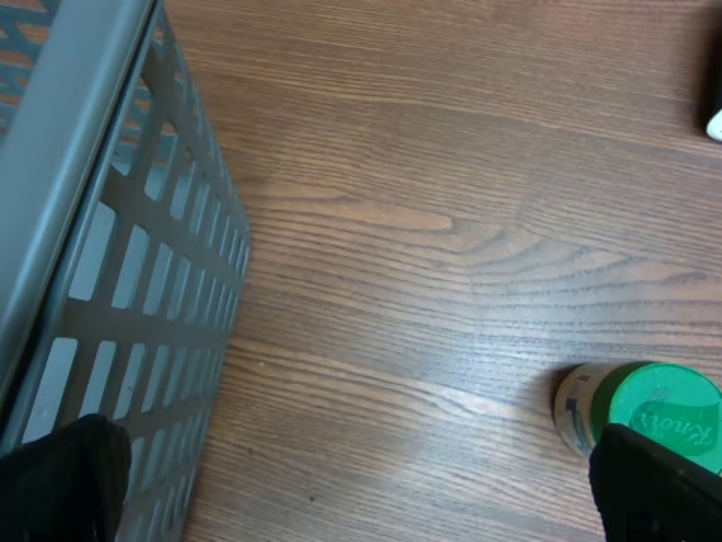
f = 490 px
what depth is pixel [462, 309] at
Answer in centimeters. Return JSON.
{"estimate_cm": 35.5}
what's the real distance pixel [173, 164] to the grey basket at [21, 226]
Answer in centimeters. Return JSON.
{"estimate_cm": 9.5}
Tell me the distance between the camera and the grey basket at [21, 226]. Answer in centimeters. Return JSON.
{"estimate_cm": 8.1}
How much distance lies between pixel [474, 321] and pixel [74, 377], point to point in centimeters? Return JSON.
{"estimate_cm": 27.6}
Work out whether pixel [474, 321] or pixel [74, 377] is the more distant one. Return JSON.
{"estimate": "pixel [474, 321]"}
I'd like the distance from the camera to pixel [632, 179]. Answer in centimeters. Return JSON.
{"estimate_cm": 37.1}
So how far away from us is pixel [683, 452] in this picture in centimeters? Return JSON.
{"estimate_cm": 25.5}
